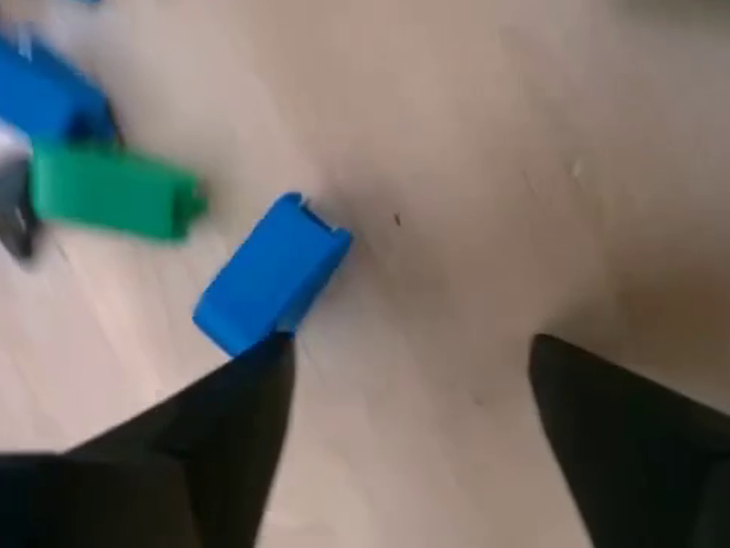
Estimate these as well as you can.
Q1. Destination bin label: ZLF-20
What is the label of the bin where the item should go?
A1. ZLF-20

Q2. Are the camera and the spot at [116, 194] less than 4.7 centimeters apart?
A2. nope

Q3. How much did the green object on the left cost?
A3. I can't tell its price from the photo.

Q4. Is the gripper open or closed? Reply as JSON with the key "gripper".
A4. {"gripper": "open"}

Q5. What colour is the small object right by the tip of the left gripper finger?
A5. Blue

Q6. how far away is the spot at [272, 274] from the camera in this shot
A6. 10.4 centimeters

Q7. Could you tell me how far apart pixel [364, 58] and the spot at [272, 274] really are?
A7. 5.0 centimeters

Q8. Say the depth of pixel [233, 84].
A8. 11.8 centimeters

